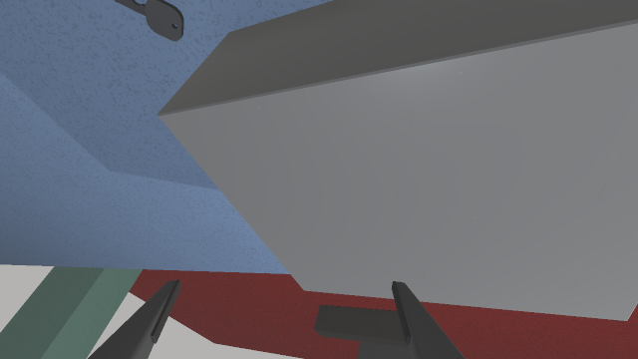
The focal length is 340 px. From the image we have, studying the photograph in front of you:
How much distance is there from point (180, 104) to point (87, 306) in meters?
2.22

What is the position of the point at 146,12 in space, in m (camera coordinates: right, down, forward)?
(-0.117, -0.113, 0.231)

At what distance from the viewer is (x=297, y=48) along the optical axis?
6.55 inches

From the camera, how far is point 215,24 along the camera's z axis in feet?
0.75

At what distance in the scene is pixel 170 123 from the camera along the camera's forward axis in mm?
175

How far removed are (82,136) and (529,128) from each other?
41.6cm

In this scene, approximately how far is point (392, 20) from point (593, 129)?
0.09m

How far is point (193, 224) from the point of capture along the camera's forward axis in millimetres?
465

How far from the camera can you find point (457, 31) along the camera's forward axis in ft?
0.40

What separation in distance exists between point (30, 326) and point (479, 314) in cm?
281.5

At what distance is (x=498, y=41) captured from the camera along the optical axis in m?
0.11

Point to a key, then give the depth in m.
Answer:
[159, 17], 0.231 m

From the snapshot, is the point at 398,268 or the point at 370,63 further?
the point at 398,268

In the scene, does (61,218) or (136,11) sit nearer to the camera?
(136,11)

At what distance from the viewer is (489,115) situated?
12.6 centimetres

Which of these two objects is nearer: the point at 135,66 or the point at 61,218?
the point at 135,66

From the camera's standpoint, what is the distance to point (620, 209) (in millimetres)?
143

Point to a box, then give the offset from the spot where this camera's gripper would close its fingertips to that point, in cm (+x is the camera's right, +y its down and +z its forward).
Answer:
(433,149), offset (6.2, -5.8, -0.2)

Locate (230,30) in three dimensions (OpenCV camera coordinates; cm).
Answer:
(-5.9, -10.0, 22.9)
